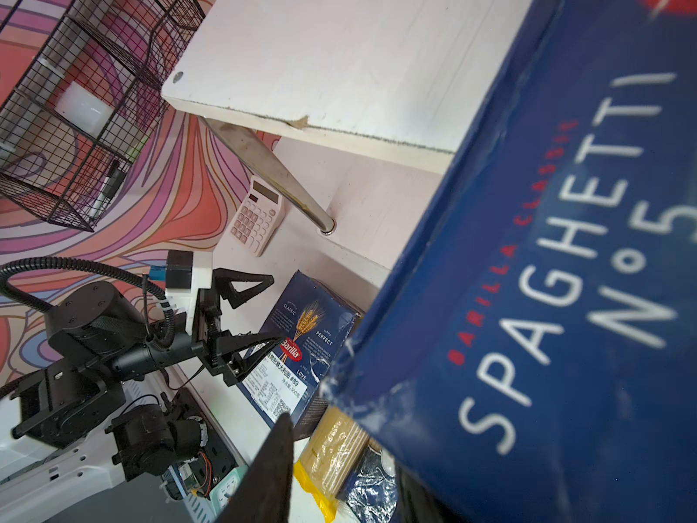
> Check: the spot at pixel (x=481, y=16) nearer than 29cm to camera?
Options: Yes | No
Yes
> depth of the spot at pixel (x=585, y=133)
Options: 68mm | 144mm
68mm
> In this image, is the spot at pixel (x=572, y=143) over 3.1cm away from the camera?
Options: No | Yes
Yes
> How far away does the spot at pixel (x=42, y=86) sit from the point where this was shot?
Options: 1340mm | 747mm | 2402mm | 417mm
417mm
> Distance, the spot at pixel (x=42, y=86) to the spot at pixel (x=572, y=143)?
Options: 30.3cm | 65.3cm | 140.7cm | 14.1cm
65.3cm
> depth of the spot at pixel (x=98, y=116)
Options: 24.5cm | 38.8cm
38.8cm
